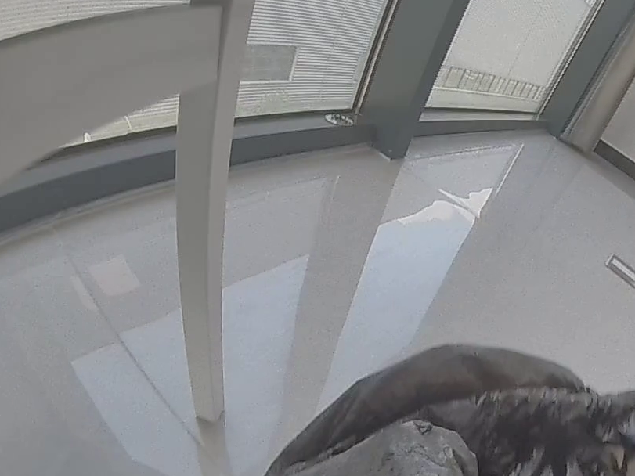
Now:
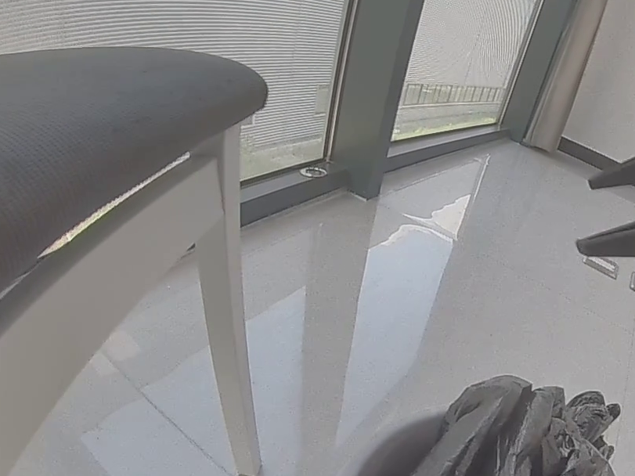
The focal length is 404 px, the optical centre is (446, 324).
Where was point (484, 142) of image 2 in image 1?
[520, 129]
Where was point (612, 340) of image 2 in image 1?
[625, 352]
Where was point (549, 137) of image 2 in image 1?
[587, 137]
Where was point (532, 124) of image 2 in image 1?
[572, 120]
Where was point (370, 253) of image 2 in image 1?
[386, 215]
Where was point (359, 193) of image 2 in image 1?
[384, 151]
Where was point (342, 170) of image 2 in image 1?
[369, 124]
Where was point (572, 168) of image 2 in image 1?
[605, 172]
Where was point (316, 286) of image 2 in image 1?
[322, 239]
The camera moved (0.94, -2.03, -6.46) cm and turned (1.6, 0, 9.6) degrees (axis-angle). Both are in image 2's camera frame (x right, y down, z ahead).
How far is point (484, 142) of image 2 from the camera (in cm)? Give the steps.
Same point in image 1: (520, 129)
Lens distortion: too large to triangulate
Depth ≈ 195.5 cm
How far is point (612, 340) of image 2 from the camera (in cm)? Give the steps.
Same point in image 1: (625, 352)
Lens distortion: too large to triangulate
Depth ≈ 90.9 cm
